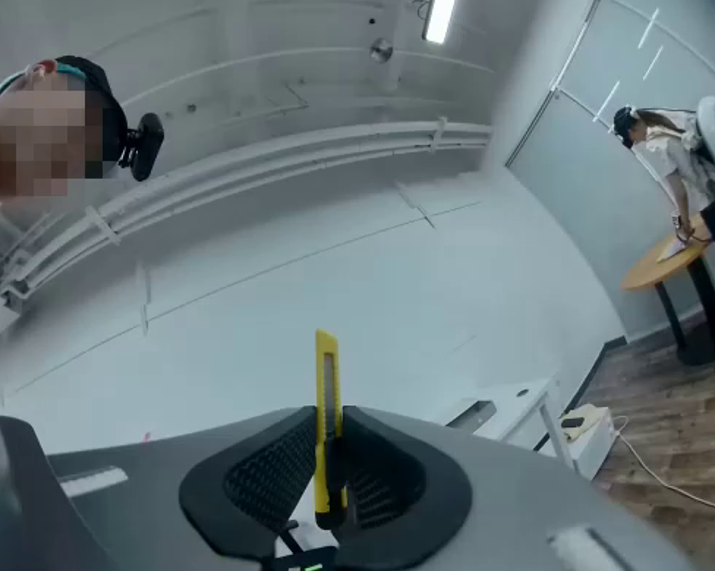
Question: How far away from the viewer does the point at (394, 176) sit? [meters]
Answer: 2.269 m.

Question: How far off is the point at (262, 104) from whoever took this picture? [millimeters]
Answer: 1674 mm.

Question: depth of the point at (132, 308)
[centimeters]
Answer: 118.3 cm.

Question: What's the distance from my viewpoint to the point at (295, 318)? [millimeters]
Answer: 1377 mm.

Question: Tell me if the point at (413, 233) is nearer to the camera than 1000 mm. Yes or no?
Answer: No.

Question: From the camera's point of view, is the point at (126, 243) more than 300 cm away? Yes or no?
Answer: No.

